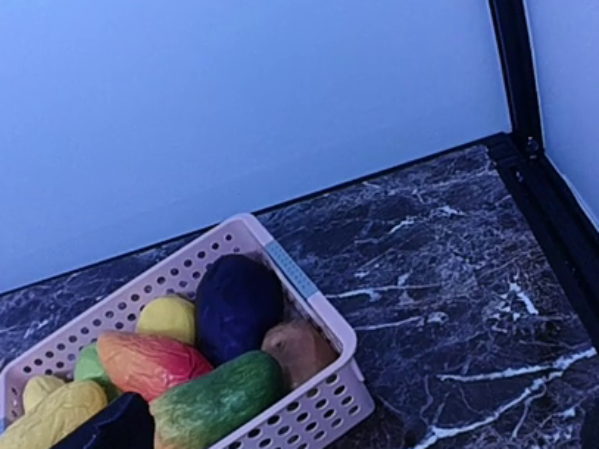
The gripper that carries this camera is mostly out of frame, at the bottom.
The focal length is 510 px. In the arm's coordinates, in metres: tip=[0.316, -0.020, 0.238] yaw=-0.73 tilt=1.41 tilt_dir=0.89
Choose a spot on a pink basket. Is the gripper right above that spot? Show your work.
Pink basket: pixel (317, 412)
Where the gripper would land: below the picture
Error right in the picture ~ -0.090 m
Error up in the picture ~ 0.111 m
Picture right, in the arm's axes = (cos(yaw), sin(yaw)) = (cos(-0.73), sin(-0.73)) = (0.745, -0.667)
Picture up, in the arm's axes = (-sin(yaw), cos(yaw)) = (0.667, 0.745)
Move = error right * picture right + error up * picture up = -0.090 * (0.745, -0.667) + 0.111 * (0.667, 0.745) = (0.007, 0.143) m
Goal = tip + move = (0.316, -0.020) + (0.007, 0.143) = (0.323, 0.123) m
Length of the move = sqrt(0.007**2 + 0.143**2) = 0.143 m
Lined up (within 0.02 m)? 0.143 >= 0.02, so no
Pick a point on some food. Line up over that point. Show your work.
Food: pixel (206, 408)
Where the gripper would land: below the picture
Error right in the picture ~ -0.141 m
Error up in the picture ~ 0.094 m
Picture right, in the arm's axes = (cos(yaw), sin(yaw)) = (cos(-0.73), sin(-0.73)) = (0.745, -0.667)
Picture up, in the arm's axes = (-sin(yaw), cos(yaw)) = (0.667, 0.745)
Move = error right * picture right + error up * picture up = -0.141 * (0.745, -0.667) + 0.094 * (0.667, 0.745) = (-0.042, 0.164) m
Goal = tip + move = (0.316, -0.020) + (-0.042, 0.164) = (0.274, 0.144) m
Length of the move = sqrt((-0.042)**2 + 0.164**2) = 0.169 m
Lined up to begin with (within 0.02 m)? 0.169 >= 0.02, so no
